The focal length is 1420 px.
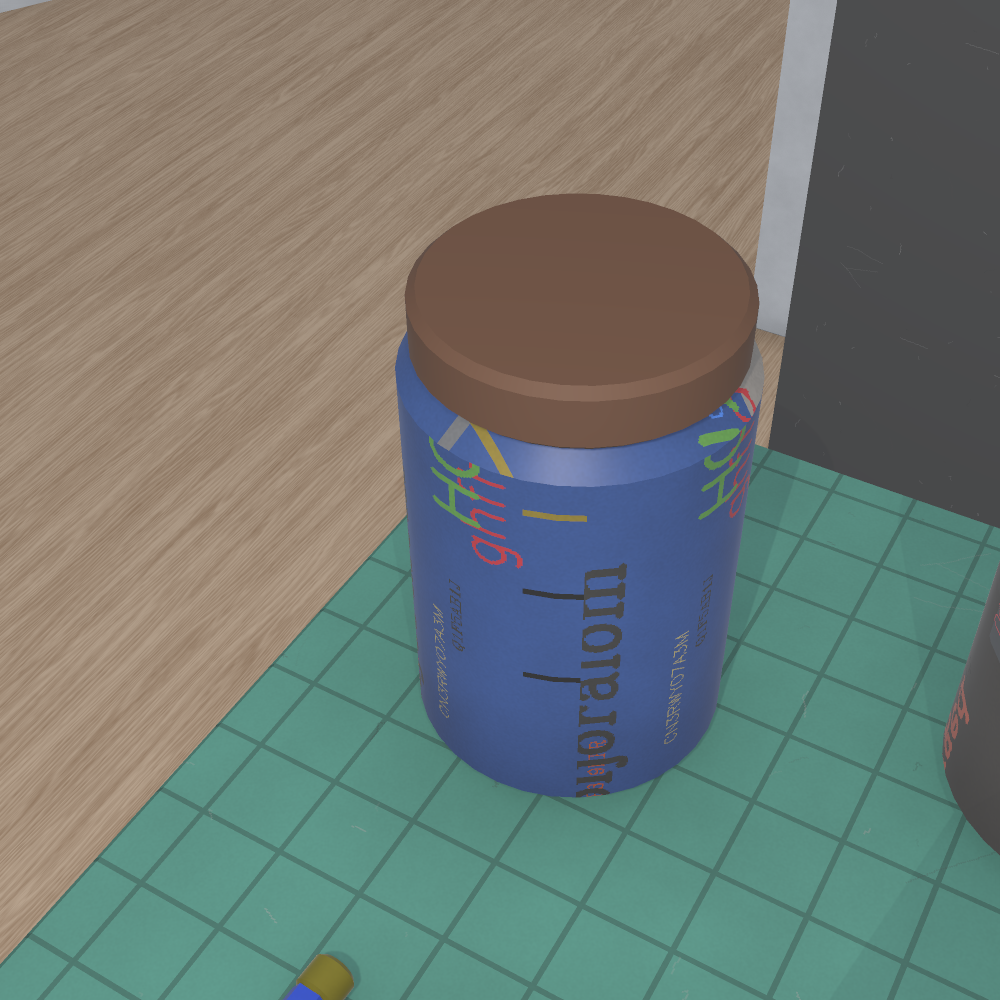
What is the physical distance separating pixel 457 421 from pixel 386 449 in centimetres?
148.9

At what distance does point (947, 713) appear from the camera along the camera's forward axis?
357 mm

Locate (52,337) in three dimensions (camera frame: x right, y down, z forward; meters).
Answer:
(-0.609, -0.221, 1.933)

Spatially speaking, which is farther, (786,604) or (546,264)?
(786,604)

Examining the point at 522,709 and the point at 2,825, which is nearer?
the point at 522,709

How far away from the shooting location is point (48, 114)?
2393 mm

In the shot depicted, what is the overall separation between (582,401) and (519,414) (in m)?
0.01

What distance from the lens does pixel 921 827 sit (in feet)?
1.09

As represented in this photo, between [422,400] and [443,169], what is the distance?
203.0 centimetres

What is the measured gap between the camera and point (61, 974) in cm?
30.8

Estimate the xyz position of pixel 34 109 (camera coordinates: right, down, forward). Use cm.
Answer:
(-78.8, -66.1, 240.6)

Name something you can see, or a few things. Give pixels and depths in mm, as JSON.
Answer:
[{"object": "jar", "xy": [576, 484], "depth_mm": 265}]

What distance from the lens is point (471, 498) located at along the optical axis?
27.7cm

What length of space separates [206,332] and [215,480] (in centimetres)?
30.5

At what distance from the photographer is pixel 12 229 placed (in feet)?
7.00

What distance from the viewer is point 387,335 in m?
1.93

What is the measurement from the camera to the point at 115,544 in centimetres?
164.0
